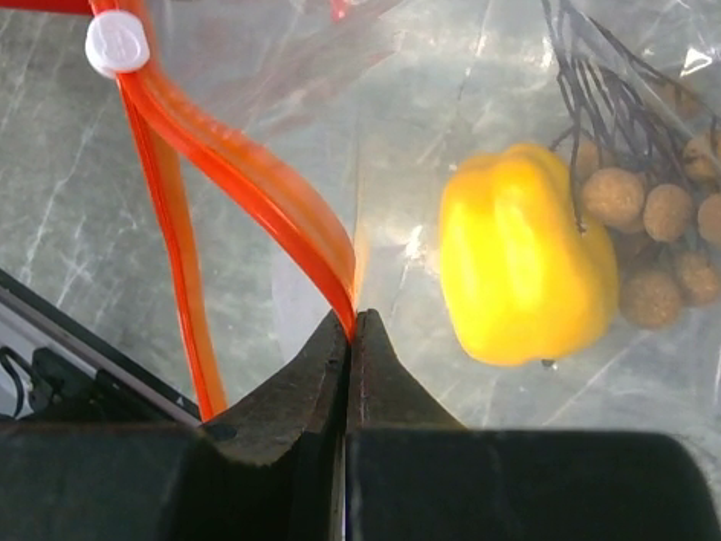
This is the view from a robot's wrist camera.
**Question:** How far does the camera sit from the zip-top bag at pixel (593, 52)?
1) 0.65 m
2) 0.32 m
**Answer:** 2

**Question:** Estimate the camera's range to the spot at (2, 275).
1) 0.34 m
2) 0.18 m
3) 1.15 m
4) 0.62 m
**Answer:** 4

**Question:** which is nearer, the spot at (277, 43) or the spot at (698, 344)
1) the spot at (698, 344)
2) the spot at (277, 43)
**Answer:** 1

